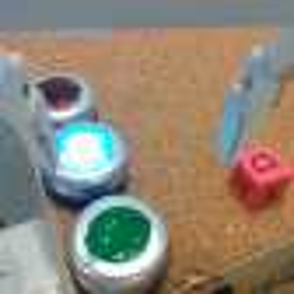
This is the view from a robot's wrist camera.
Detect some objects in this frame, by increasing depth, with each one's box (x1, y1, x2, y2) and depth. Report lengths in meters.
- green button light: [84, 206, 150, 262], 0.236 m
- red letter cube: [228, 144, 294, 210], 0.280 m
- glowing blue button light: [56, 126, 112, 172], 0.281 m

